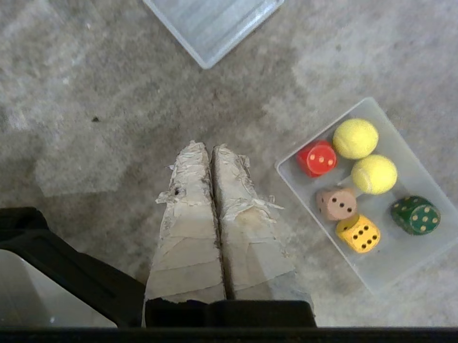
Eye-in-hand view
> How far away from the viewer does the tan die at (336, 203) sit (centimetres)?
I'd estimate 49.1 cm.
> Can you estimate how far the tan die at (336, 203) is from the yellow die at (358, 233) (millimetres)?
roughly 63 mm
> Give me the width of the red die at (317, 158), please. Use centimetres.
Around 5.5 cm across.
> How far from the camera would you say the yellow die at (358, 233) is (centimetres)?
49.6 cm.
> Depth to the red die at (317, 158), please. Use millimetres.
485 mm or so.
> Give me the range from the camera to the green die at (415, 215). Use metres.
Its depth is about 0.484 m.
